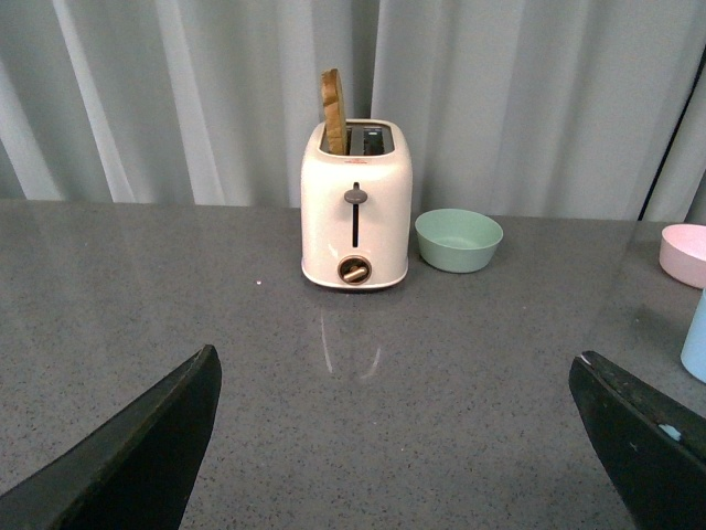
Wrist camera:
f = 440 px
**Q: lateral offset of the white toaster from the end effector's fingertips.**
Left by 0.4 centimetres

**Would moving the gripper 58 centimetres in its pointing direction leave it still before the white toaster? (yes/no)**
No

